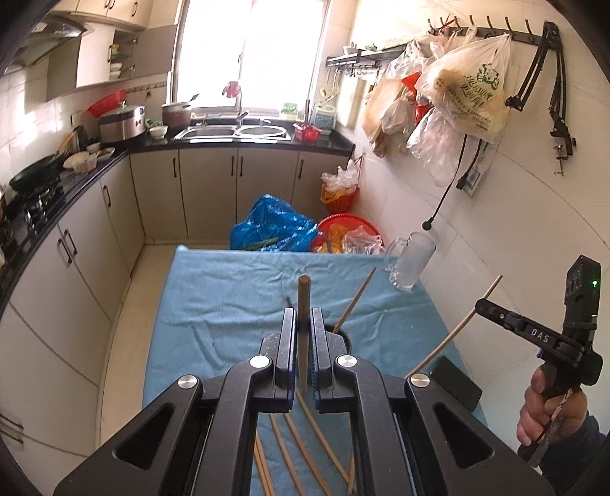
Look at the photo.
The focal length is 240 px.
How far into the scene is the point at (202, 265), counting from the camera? The distance from the camera to the point at (202, 265) is 555 mm.
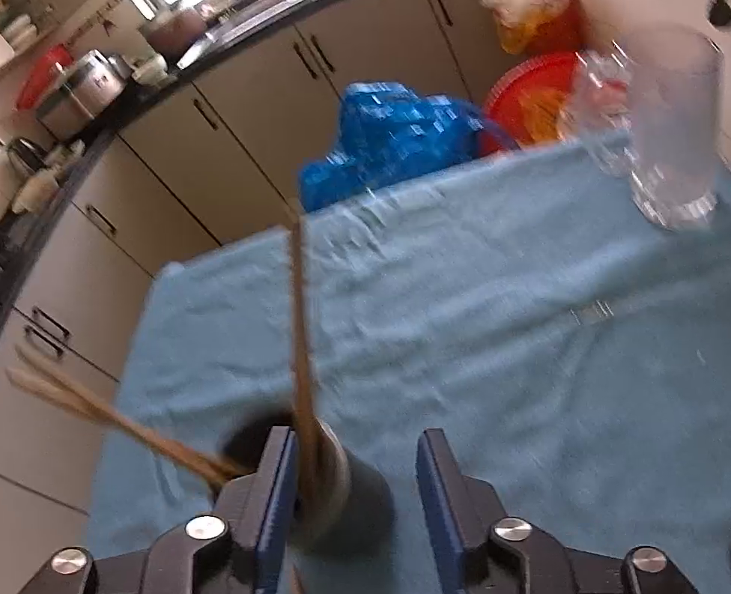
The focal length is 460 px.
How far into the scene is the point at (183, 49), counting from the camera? The distance from the camera to the point at (183, 49) is 1438 mm.
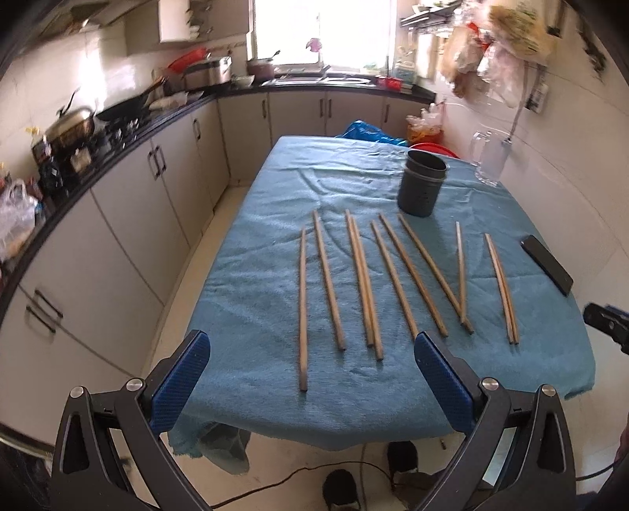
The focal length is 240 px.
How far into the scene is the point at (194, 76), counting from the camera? The distance from the camera to the point at (194, 76) is 1089 mm.
